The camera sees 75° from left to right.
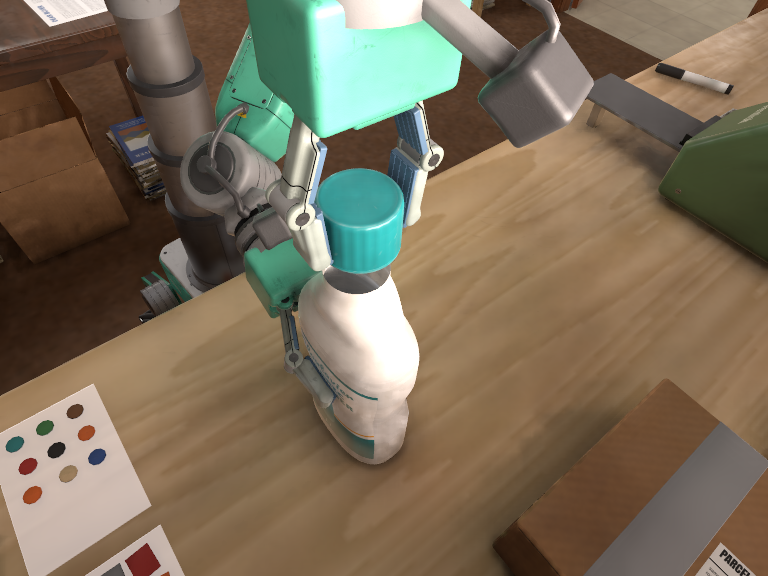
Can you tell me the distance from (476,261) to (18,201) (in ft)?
5.14

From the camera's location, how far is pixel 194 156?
44.1cm

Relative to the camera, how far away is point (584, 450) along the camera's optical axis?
494mm

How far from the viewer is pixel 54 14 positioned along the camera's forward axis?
1.24 meters

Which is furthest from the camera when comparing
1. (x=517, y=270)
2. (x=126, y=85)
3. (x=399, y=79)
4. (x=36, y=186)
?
(x=126, y=85)

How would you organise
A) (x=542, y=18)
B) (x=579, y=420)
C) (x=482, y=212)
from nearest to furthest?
1. (x=579, y=420)
2. (x=482, y=212)
3. (x=542, y=18)

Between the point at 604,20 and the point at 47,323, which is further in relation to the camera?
the point at 604,20

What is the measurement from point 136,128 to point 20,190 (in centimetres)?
52.1

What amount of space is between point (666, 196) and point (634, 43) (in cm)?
273.5

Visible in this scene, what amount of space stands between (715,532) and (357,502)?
0.932ft

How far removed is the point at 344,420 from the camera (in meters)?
0.42

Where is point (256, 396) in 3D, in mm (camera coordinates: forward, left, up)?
(514, 132, -112)

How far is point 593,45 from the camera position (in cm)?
285.3

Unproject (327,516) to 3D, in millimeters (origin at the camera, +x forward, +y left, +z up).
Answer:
(447, 51, -206)

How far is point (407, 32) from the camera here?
180 millimetres

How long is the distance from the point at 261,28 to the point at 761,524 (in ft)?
1.53

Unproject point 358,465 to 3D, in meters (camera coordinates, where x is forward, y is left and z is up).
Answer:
(0.476, 0.024, -0.170)

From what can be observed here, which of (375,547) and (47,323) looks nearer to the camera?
(375,547)

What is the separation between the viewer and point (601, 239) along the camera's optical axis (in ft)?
2.21

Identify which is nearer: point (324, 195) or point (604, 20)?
point (324, 195)

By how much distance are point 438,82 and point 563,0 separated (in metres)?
3.45

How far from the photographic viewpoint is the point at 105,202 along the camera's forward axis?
1.73m

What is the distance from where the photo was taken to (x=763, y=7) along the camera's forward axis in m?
2.27
